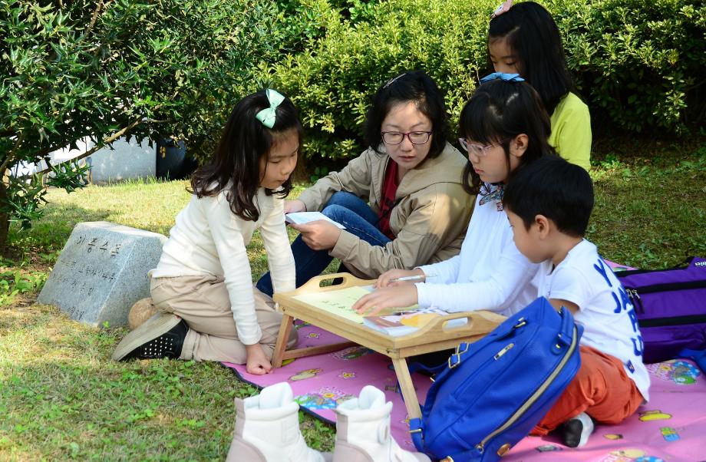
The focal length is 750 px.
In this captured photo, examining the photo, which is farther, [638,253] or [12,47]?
[638,253]

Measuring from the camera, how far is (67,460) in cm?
247

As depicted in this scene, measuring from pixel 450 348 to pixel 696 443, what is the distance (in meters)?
0.90

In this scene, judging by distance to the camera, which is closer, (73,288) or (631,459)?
(631,459)

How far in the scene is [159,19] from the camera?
15.1 ft

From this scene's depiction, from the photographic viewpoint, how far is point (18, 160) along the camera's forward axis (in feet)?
14.3

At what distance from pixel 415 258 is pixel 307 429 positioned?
3.75ft

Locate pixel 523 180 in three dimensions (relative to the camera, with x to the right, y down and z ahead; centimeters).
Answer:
(62, -18, 271)

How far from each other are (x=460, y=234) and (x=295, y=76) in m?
4.17

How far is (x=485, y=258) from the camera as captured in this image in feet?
10.3

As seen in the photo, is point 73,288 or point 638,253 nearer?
point 73,288

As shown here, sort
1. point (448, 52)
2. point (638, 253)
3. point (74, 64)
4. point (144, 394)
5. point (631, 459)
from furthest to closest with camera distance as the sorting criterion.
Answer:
point (448, 52) > point (638, 253) > point (74, 64) > point (144, 394) > point (631, 459)

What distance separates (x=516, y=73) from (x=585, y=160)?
55 centimetres

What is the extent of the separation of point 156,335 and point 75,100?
4.72 ft

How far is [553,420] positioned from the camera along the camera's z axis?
101 inches

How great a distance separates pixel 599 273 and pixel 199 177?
1.73 m

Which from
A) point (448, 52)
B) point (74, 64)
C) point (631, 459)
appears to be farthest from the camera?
point (448, 52)

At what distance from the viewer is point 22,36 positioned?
3.86 meters

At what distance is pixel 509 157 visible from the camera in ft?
10.2

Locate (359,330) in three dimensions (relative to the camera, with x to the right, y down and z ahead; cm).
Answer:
(2, 37, 277)

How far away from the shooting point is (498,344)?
7.95 feet

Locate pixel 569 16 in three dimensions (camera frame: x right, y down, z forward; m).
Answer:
(1.89, -1.87, 6.58)

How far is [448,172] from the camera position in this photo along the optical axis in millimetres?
3629
